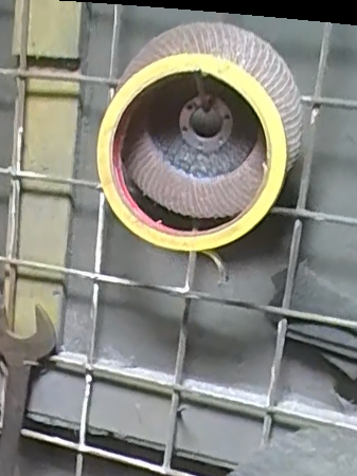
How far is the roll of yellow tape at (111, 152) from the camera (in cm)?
29.5
